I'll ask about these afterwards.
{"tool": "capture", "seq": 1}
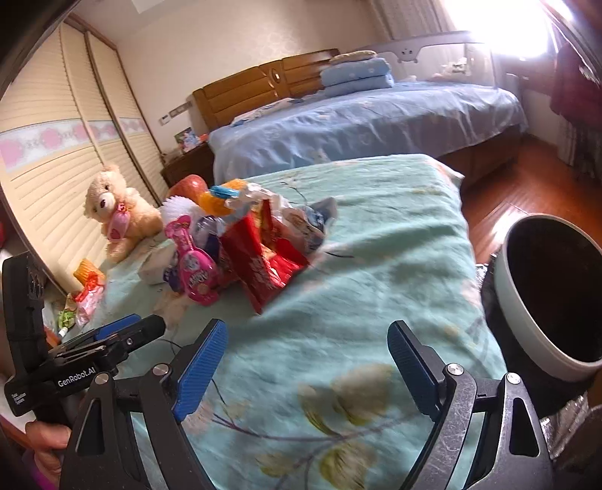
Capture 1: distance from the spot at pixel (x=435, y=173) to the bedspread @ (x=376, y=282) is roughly 0.198 meters
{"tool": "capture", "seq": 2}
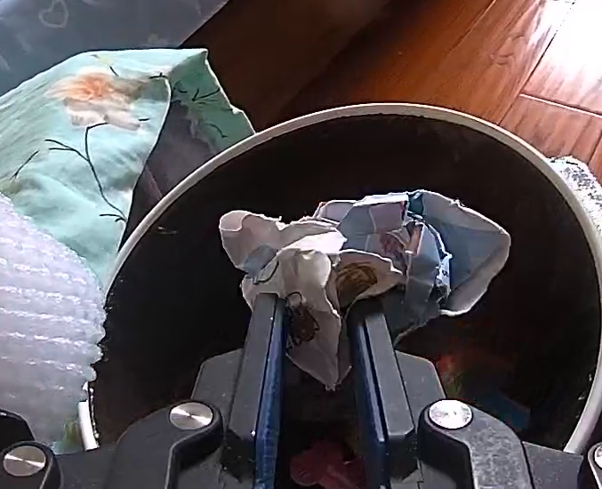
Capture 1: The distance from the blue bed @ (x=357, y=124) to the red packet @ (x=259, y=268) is 0.553 meters.
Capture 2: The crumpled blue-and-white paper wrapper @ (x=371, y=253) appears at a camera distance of 0.120 meters.
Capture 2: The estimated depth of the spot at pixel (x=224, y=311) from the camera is 0.273 meters.
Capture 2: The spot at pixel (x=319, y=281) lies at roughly 0.114 meters from the camera.
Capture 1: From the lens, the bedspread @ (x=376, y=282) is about 0.175 meters away.
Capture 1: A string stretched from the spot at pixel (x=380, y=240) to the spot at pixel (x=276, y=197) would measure 0.118 meters.
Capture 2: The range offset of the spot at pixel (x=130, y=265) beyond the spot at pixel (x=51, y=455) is 0.165 meters.
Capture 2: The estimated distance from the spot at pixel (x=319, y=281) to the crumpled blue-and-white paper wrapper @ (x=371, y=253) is 0.015 meters.
